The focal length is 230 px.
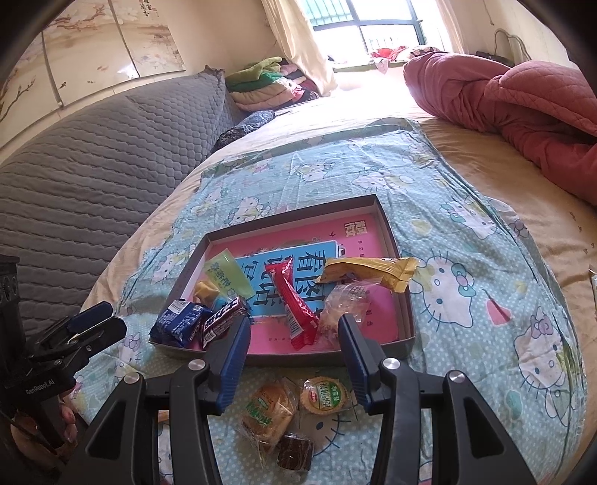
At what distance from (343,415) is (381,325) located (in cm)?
8.9

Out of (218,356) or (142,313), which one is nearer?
(218,356)

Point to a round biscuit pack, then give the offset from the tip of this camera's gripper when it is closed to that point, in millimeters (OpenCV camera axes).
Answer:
(325, 396), offset (22, 68, 26)

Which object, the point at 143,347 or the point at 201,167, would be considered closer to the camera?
the point at 143,347

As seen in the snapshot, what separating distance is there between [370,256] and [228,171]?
0.610 m

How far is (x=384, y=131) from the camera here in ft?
1.805

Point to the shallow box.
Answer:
(405, 310)

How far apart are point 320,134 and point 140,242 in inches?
25.17

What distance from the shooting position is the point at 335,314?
18.2 centimetres

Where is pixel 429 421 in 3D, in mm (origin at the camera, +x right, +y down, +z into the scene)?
(103, 123, 122)

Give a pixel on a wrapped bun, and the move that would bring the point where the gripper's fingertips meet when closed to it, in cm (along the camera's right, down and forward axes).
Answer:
[268, 412], offset (-2.2, 7.9, 1.7)

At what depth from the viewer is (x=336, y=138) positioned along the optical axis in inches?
23.46

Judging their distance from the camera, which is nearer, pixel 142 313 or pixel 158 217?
pixel 142 313

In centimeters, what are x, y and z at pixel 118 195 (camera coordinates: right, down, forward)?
(-62.0, -23.0, 60.0)

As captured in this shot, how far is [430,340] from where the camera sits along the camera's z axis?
0.170 meters

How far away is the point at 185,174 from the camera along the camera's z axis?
92.5cm

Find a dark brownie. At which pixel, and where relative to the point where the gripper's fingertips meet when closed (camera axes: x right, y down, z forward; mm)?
(295, 451), offset (-1, 106, -1)

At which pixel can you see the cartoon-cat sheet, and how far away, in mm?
(466, 299), 187 mm

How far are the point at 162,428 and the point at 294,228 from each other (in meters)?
0.337

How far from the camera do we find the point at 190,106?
3.245 feet

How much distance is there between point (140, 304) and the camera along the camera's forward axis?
353mm

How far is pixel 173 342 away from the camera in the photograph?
231 mm
